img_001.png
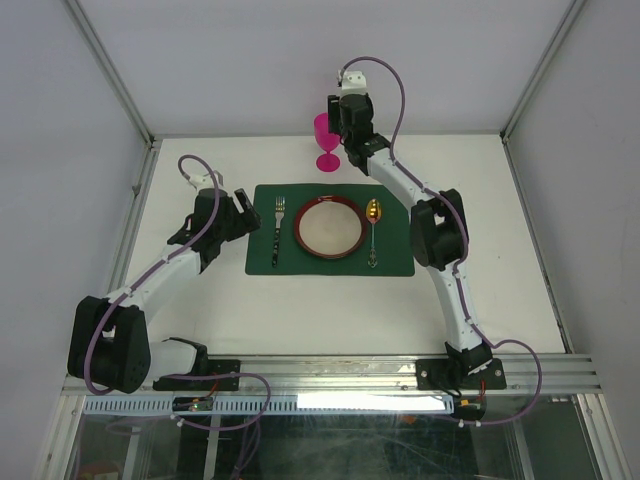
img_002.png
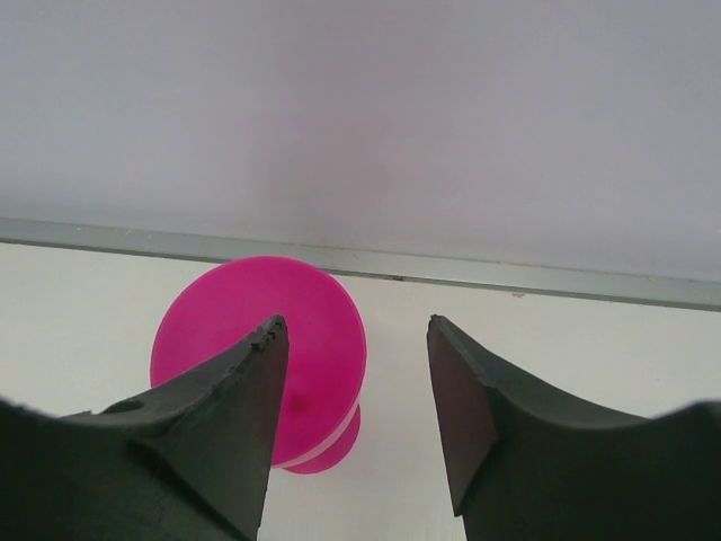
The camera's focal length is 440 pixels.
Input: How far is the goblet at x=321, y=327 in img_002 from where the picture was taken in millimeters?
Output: 178 millimeters.
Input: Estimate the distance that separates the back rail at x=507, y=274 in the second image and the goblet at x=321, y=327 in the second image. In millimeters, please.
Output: 248 millimeters.
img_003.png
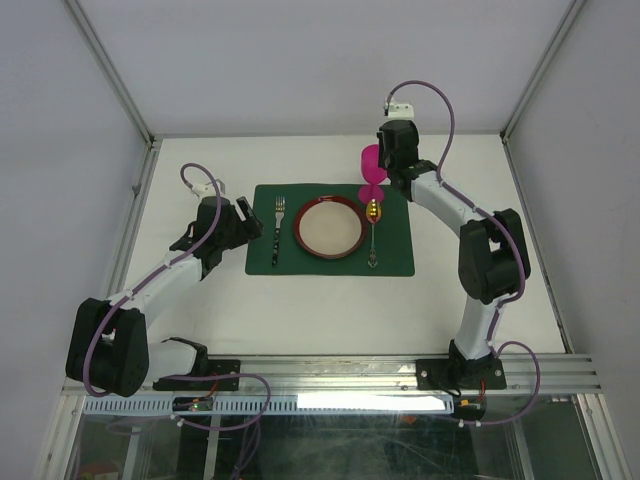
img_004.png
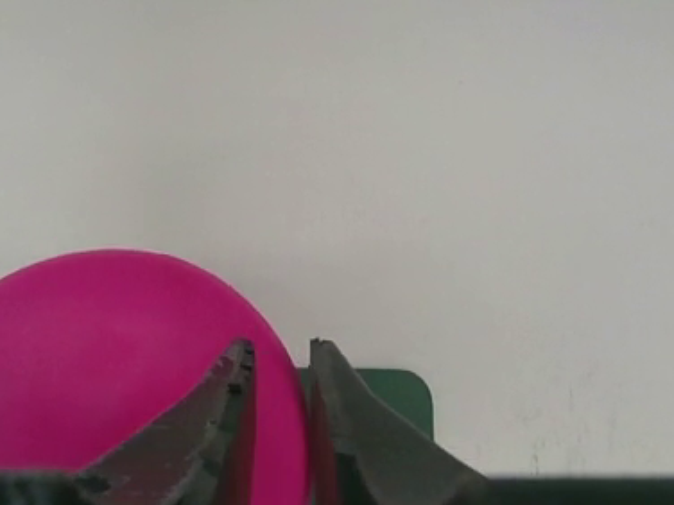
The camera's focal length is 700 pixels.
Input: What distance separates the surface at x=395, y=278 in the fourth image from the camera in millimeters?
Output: 323 millimeters.
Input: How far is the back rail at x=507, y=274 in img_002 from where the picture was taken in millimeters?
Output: 379 millimeters.
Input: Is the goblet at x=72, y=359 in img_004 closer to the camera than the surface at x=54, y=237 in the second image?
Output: Yes.
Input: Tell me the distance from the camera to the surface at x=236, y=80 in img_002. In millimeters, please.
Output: 241 millimeters.
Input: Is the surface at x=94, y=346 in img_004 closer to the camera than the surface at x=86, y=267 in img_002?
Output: Yes.
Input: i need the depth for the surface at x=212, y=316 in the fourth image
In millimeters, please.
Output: 145 millimeters.
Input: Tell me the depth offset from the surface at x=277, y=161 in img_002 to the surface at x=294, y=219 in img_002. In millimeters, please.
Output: 62 millimeters.
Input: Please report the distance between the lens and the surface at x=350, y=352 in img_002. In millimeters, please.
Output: 171 millimeters.
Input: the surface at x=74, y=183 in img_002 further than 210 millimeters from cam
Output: Yes.
